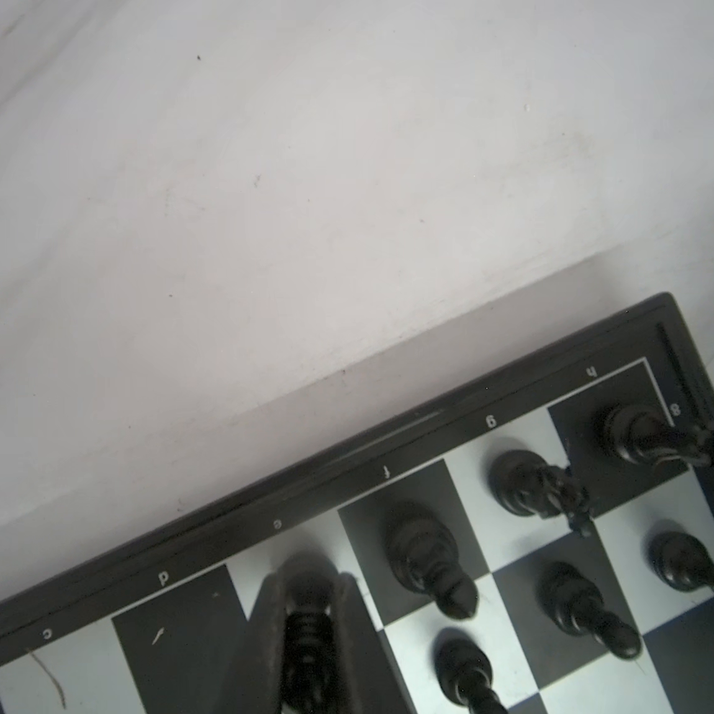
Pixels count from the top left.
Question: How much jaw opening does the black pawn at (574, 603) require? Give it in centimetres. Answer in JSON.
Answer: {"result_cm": 1.3}

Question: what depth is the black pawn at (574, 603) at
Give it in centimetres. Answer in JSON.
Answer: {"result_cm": 11.9}

